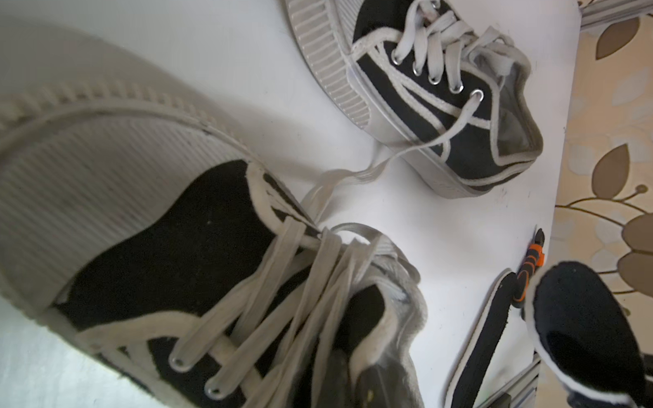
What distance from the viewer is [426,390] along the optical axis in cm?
29.3

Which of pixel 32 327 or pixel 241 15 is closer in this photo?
pixel 32 327

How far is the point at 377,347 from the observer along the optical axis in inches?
2.95

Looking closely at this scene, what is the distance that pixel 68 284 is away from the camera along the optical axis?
102 mm

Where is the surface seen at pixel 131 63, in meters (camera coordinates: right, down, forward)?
(-0.082, -0.056, 0.127)

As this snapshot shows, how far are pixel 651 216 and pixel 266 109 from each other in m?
0.729

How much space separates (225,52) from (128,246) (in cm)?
9.7

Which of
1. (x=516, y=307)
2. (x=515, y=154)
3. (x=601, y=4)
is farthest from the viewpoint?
(x=601, y=4)

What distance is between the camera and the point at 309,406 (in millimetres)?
81

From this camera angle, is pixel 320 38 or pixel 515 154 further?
pixel 515 154

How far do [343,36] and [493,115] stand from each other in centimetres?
10.7

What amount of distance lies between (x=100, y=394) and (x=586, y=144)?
2.699 feet

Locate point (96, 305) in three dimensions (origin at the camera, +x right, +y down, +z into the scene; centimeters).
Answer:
(-8.0, 3.4, 10.5)

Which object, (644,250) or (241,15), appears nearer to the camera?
(241,15)

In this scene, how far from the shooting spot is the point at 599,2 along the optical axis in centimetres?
53.2

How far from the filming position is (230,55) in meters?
0.149

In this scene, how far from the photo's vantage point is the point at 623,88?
518mm

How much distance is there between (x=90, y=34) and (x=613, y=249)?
794 millimetres

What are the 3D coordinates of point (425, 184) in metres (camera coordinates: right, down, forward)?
(0.096, -0.017, 0.258)

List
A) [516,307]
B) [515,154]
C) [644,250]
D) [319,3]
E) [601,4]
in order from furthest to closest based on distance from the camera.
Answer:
[601,4], [644,250], [516,307], [515,154], [319,3]

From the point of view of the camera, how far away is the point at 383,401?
0.215 ft

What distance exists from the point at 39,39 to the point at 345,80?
0.127m

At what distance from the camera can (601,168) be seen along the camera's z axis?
20.95 inches
